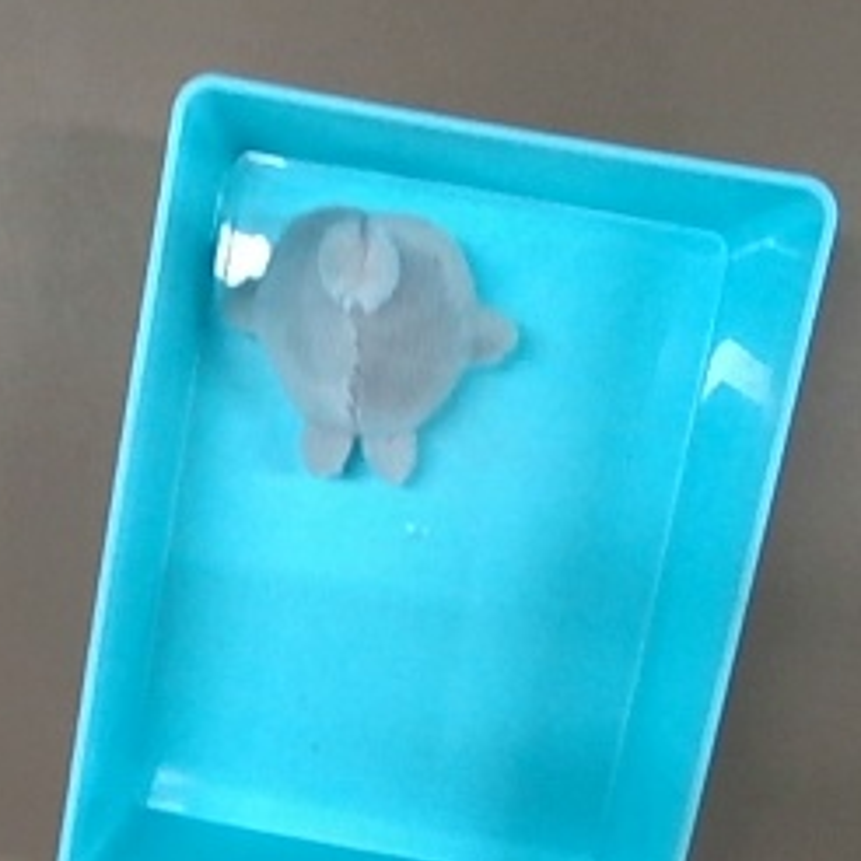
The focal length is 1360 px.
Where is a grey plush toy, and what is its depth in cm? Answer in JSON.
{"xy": [369, 320], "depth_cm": 52.6}
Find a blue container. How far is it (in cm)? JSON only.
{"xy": [400, 722], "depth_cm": 62.7}
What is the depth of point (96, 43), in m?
0.581
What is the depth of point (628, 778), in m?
0.608
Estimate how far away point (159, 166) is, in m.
0.589
